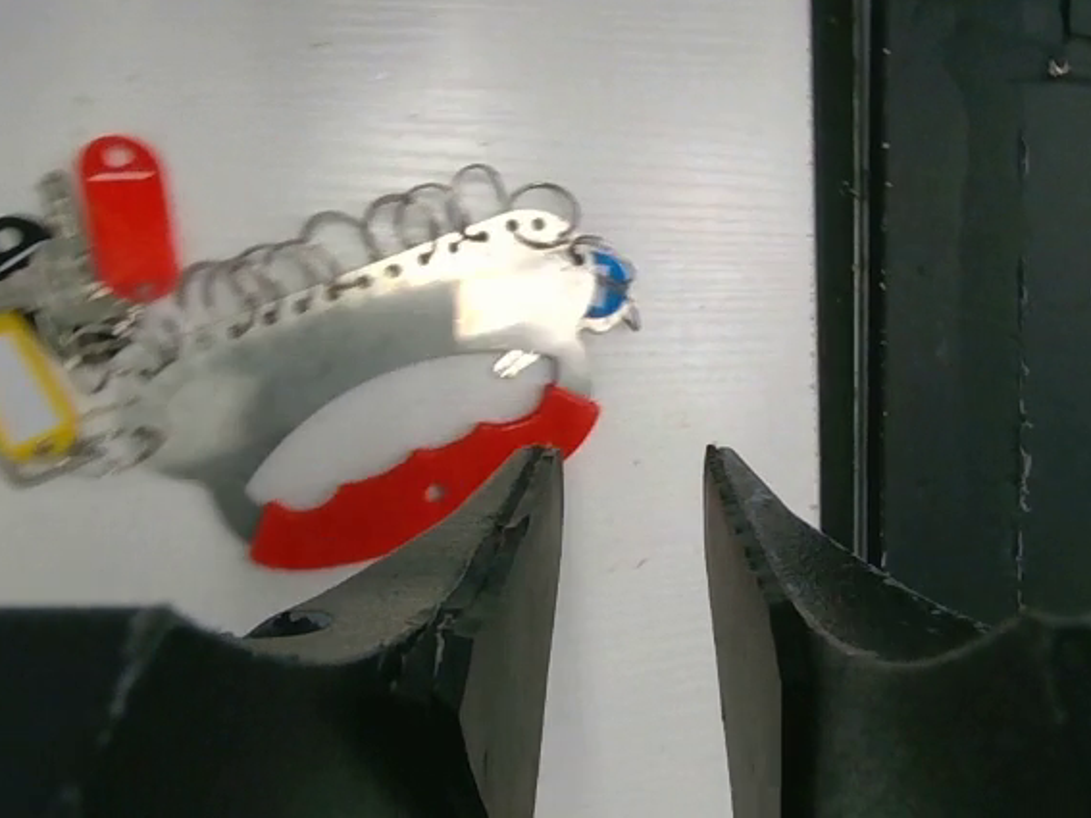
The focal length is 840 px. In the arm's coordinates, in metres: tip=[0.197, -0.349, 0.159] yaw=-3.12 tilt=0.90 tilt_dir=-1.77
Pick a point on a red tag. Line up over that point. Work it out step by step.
Red tag: at (122, 178)
Going straight down, the gripper lands at: (531, 417)
Error right in the image ≈ -0.121 m
Error up in the image ≈ 0.073 m
Image right, in the arm's axes = (cos(yaw), sin(yaw)) = (cos(-3.12), sin(-3.12)) = (-1.000, -0.022)
Image up, in the arm's axes = (-sin(yaw), cos(yaw)) = (0.022, -1.000)
Move = error right × image right + error up × image up = -0.121 × (-1.000, -0.022) + 0.073 × (0.022, -1.000) = (0.123, -0.070) m
New position = tip + move = (0.197, -0.349) + (0.123, -0.070) = (0.320, -0.419) m
Length of the move = √(0.123² + (-0.070)²) = 0.142 m
Lined up already (within 0.02 m)? 0.142 ≥ 0.02, so no
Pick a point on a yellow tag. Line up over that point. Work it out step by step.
Yellow tag: at (8, 383)
Going straight down, the gripper lands at: (531, 417)
Error right in the image ≈ -0.153 m
Error up in the image ≈ 0.012 m
Image right, in the arm's axes = (cos(yaw), sin(yaw)) = (cos(-3.12), sin(-3.12)) = (-1.000, -0.022)
Image up, in the arm's axes = (-sin(yaw), cos(yaw)) = (0.022, -1.000)
Move = error right × image right + error up × image up = -0.153 × (-1.000, -0.022) + 0.012 × (0.022, -1.000) = (0.153, -0.009) m
New position = tip + move = (0.197, -0.349) + (0.153, -0.009) = (0.350, -0.358) m
Length of the move = √(0.153² + (-0.009)²) = 0.153 m
Lined up already (within 0.02 m)? 0.153 ≥ 0.02, so no
